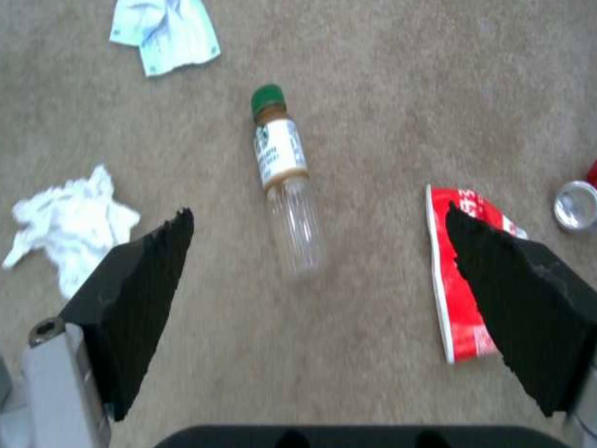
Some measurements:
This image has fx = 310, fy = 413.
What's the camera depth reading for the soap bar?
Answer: I can't see the soap bar here.
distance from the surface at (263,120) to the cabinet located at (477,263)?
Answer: This image doesn't seem to have a cabinet in it.
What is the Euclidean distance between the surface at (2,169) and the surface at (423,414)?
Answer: about 0.484 m
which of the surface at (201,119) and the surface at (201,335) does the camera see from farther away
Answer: the surface at (201,119)
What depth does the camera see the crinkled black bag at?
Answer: I'd need a view that shows the crinkled black bag, and this one doesn't.
